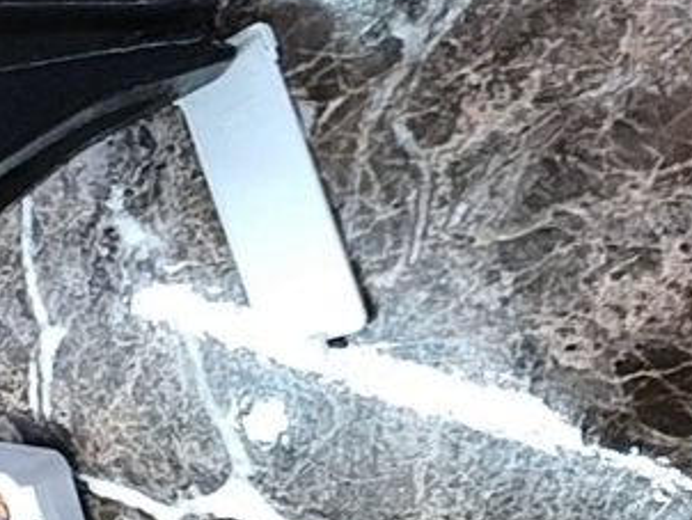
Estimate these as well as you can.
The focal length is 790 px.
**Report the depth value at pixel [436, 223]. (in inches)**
Around 5.5in.

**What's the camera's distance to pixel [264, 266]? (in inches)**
Around 6.2in.

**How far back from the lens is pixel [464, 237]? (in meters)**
Around 0.138m.

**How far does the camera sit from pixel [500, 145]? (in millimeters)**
Around 132mm.

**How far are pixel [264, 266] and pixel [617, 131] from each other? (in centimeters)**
Around 7.4cm.

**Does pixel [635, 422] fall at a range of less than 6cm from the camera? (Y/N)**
N.

